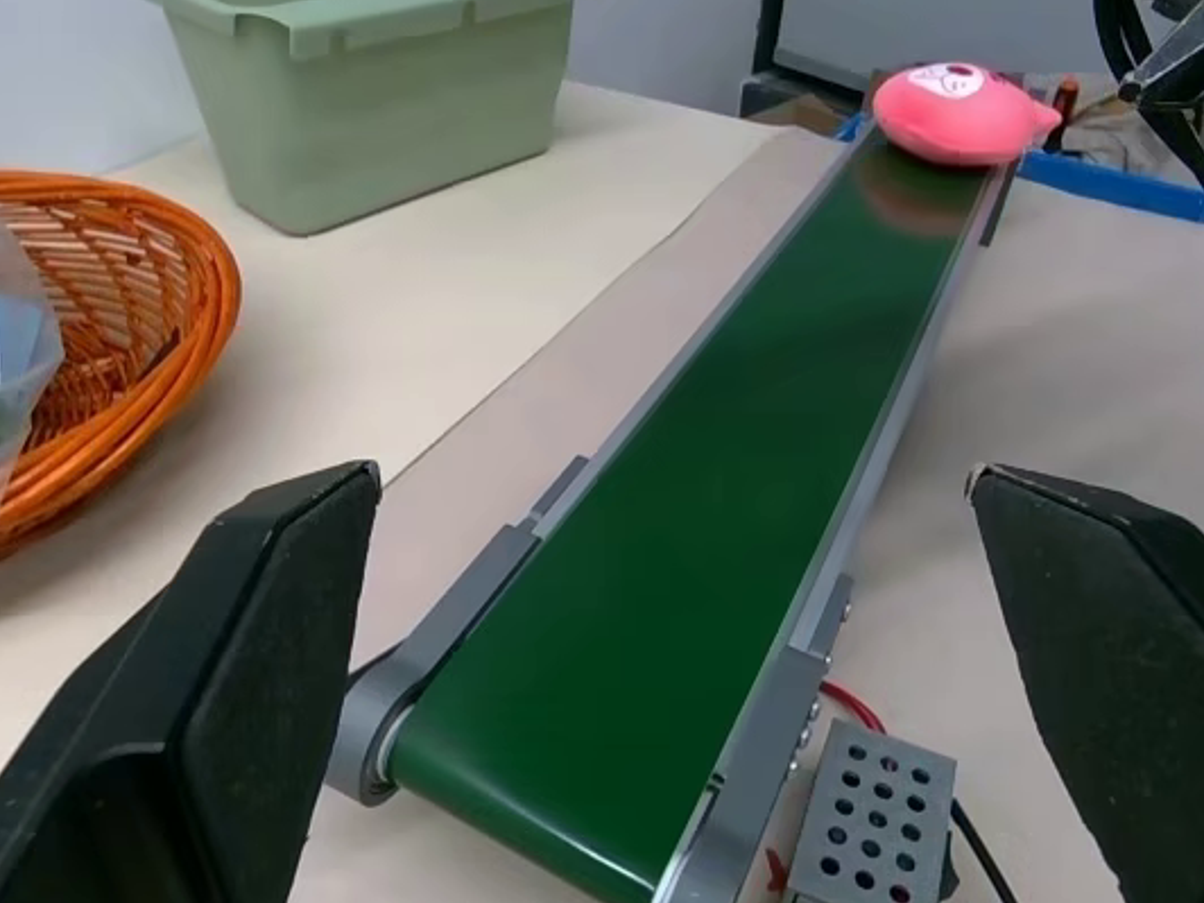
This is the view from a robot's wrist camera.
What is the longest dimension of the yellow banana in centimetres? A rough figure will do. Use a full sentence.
I don't see a yellow banana.

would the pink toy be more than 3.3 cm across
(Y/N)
Y

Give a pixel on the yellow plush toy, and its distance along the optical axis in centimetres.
I'd need a view that shows the yellow plush toy, and this one doesn't.

